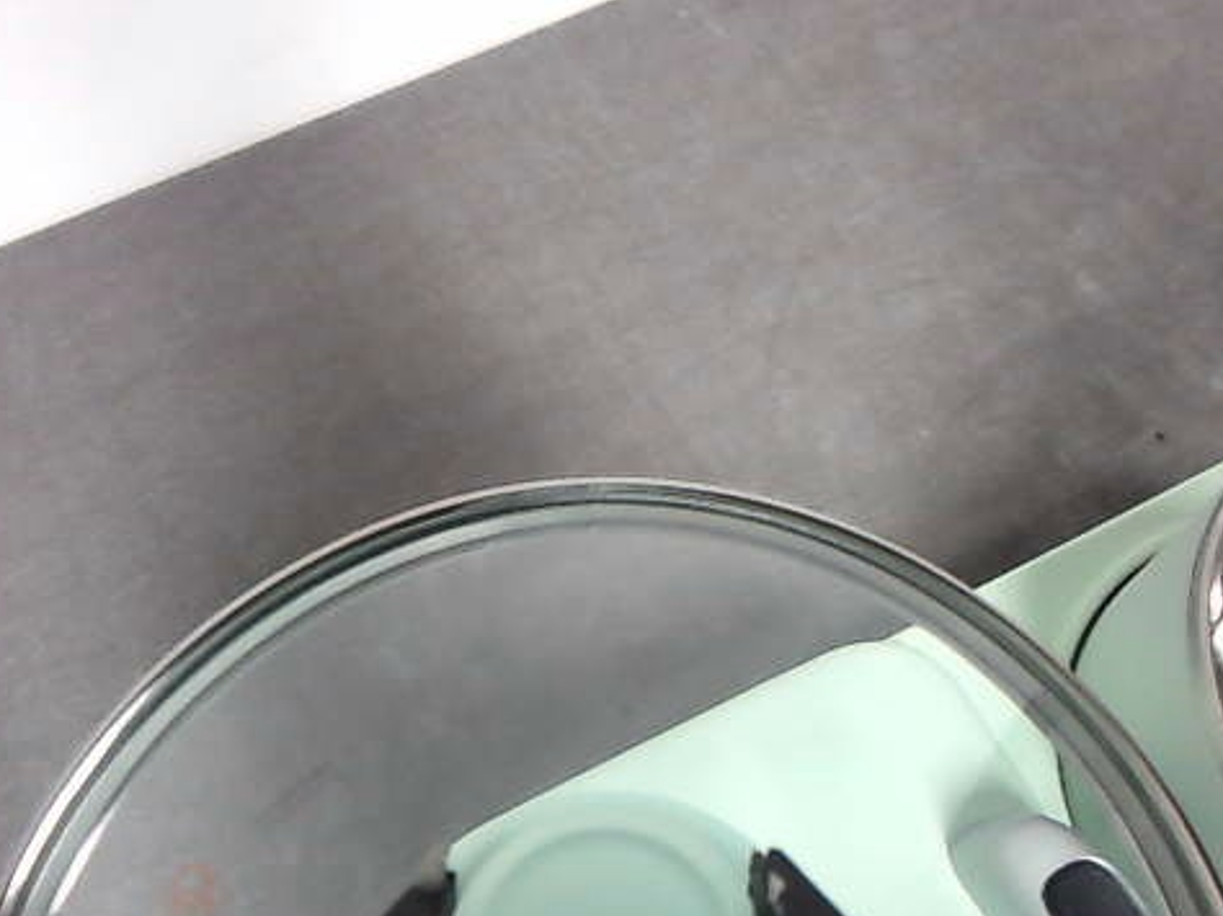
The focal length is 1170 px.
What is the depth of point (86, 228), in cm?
47.1
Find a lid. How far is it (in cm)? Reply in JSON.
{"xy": [692, 669], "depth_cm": 34.7}
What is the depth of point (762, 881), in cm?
11.3
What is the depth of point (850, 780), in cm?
30.6
